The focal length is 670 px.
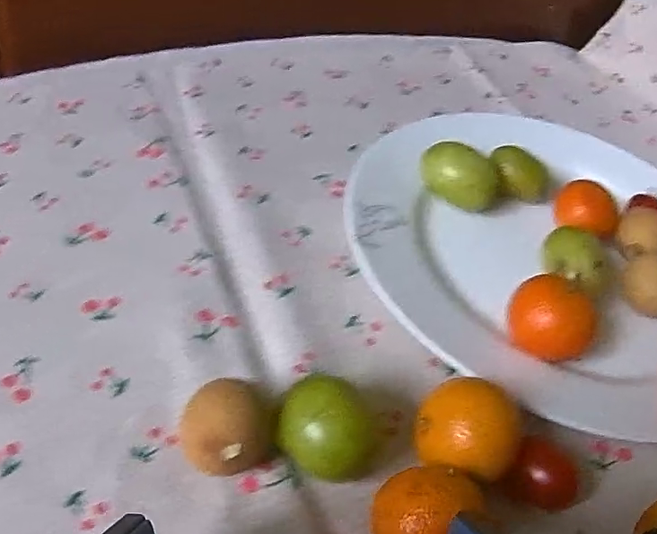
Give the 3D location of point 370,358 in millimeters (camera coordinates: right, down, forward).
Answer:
(15, 32, 233)

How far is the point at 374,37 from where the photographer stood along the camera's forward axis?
1.386 feet

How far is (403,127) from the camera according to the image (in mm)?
321

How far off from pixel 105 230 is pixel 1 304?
0.056 metres

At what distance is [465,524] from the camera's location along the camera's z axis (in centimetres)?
12.6

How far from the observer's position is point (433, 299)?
24.2 cm

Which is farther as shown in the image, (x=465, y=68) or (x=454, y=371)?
(x=465, y=68)

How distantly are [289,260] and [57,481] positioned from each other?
124mm

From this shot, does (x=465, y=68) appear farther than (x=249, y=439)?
Yes

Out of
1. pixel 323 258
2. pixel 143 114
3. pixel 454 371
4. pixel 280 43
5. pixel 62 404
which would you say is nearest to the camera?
pixel 62 404

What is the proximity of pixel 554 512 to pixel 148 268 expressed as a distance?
0.562 ft

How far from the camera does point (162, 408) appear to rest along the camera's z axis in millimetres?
207

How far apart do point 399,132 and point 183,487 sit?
7.87 inches

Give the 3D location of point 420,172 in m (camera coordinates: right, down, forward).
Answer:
(0.042, -0.044, 0.305)

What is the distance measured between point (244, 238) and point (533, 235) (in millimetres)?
126

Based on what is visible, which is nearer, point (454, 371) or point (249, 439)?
point (249, 439)

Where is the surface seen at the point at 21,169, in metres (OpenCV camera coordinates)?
(-0.145, -0.051, 0.296)

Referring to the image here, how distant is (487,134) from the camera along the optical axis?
335mm

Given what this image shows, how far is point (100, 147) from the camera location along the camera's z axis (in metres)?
0.312

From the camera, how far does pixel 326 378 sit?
193mm

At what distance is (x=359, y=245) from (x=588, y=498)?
12.2 cm

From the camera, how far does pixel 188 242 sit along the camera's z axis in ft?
0.873

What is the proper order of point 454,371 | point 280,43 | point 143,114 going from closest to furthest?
point 454,371 < point 143,114 < point 280,43
